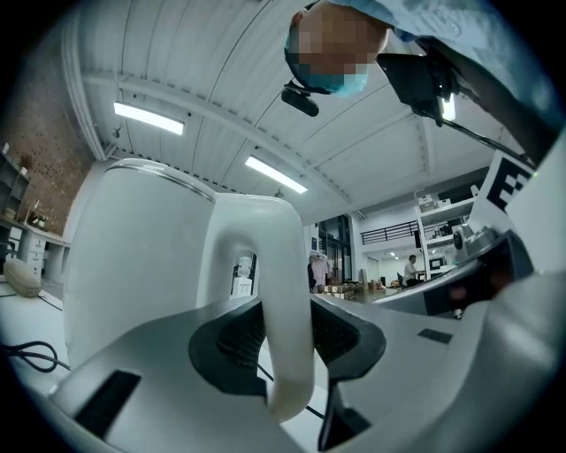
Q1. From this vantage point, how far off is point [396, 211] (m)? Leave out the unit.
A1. 5.633

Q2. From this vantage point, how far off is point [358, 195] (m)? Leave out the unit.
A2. 2.876

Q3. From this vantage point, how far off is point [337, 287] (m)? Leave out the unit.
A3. 3.189

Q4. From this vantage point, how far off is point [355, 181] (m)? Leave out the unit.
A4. 2.505

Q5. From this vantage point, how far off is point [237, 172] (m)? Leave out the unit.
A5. 2.571

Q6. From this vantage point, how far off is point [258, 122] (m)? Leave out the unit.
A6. 1.542

